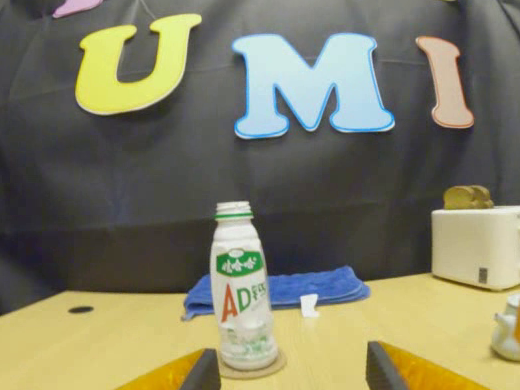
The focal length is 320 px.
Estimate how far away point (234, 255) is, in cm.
33.1
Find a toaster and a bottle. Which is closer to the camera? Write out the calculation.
Toaster: pixel (484, 238), depth: about 49.4 cm
Bottle: pixel (239, 275), depth: about 33.1 cm
Comparison: 33.1 < 49.4
Answer: bottle
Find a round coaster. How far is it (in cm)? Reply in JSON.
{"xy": [230, 373], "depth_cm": 33.6}
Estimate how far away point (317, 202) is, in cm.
70.6
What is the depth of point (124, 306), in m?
0.607
